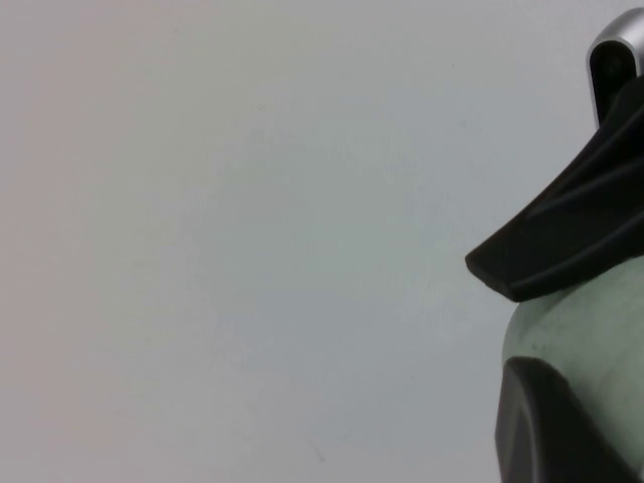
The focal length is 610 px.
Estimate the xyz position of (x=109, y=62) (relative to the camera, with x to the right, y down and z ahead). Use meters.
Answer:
(-0.144, -0.123, 0.413)

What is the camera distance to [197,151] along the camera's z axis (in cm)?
41.9

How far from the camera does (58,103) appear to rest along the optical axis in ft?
1.350

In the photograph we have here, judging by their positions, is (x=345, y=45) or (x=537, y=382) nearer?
(x=537, y=382)

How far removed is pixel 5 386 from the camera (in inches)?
16.21

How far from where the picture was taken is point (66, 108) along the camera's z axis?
16.22 inches

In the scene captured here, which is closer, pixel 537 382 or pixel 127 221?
pixel 537 382

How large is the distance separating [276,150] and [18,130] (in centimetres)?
17.1

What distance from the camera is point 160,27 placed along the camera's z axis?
41.5 centimetres

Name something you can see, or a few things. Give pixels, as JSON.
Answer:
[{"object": "cup", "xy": [584, 333]}]

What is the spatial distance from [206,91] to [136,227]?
0.105 m

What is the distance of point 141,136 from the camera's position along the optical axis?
0.416 meters

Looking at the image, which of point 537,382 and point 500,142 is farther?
point 500,142

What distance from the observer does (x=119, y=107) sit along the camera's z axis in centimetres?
41.5

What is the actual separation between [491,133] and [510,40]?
0.066m

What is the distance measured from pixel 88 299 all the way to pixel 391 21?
282mm

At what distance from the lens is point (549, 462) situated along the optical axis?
8.0 centimetres

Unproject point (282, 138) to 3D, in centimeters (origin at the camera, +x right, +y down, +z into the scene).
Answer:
(-2.9, -7.5, 42.2)
